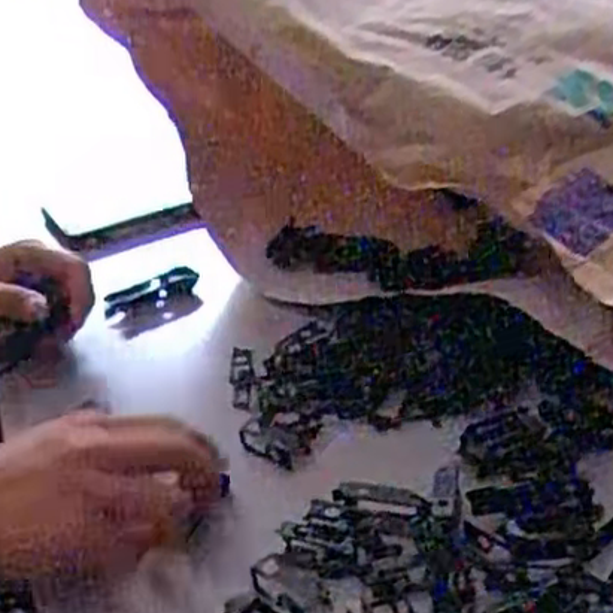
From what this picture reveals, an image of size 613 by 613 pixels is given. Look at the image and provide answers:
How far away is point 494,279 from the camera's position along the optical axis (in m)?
0.600

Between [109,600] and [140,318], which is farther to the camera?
[140,318]

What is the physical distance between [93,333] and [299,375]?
170mm

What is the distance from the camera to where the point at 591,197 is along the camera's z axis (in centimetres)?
61.0

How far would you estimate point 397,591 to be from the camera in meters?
0.438

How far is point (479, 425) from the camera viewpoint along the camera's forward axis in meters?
0.541

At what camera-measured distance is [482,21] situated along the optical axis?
75.1 cm

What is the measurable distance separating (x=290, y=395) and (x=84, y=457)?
0.169 meters

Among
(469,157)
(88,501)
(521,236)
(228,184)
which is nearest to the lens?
(88,501)

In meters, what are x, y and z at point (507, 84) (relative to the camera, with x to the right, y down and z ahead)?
(0.143, -0.157, 0.681)

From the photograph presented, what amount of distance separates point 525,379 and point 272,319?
0.722ft

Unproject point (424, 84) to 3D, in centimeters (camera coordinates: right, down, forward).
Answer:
(8.1, -15.2, 66.4)

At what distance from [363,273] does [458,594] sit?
310mm

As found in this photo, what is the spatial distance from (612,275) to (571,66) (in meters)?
0.225

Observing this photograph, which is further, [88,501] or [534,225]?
[534,225]

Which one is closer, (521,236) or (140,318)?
(521,236)

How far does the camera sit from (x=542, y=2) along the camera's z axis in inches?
31.66

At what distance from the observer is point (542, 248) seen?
22.52 inches

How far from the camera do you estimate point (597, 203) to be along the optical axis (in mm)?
607

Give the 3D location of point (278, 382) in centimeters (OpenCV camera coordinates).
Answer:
(-1.8, 4.8, 59.4)

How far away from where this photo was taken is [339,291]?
0.705 meters

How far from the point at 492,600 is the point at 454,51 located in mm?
433

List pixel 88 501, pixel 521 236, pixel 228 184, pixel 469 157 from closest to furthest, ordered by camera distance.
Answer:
pixel 88 501 → pixel 521 236 → pixel 469 157 → pixel 228 184
